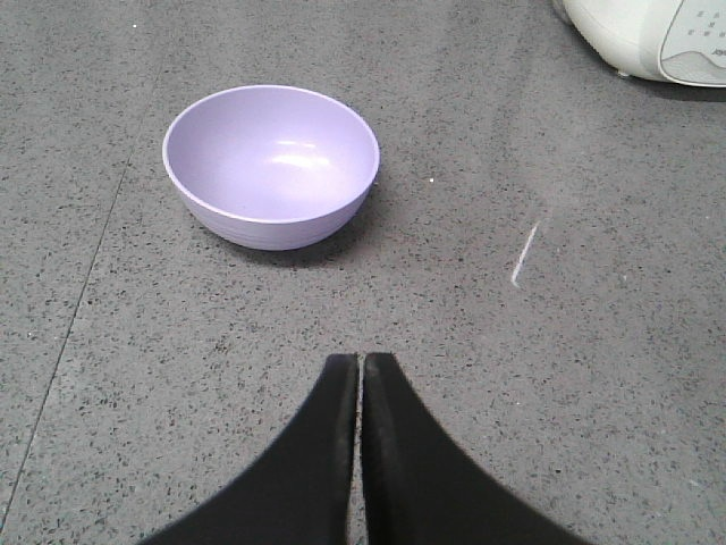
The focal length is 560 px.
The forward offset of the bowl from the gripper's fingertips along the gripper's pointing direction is 30.3 cm.
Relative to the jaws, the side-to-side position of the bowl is 6.4 cm to the left.
